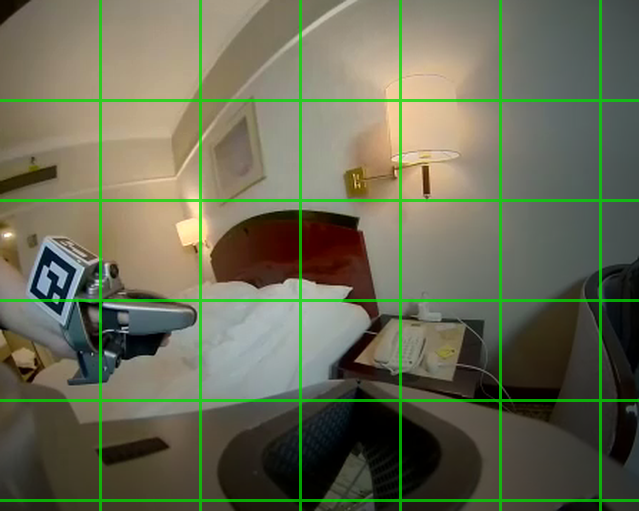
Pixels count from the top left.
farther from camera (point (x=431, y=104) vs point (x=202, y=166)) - point (x=202, y=166)
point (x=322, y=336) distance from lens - 86.9 centimetres
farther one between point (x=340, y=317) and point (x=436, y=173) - point (x=340, y=317)
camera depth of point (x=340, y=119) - 99.1 centimetres
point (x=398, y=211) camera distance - 91.6 centimetres
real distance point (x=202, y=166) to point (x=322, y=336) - 220.8 centimetres
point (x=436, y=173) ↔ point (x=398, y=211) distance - 23.6 centimetres
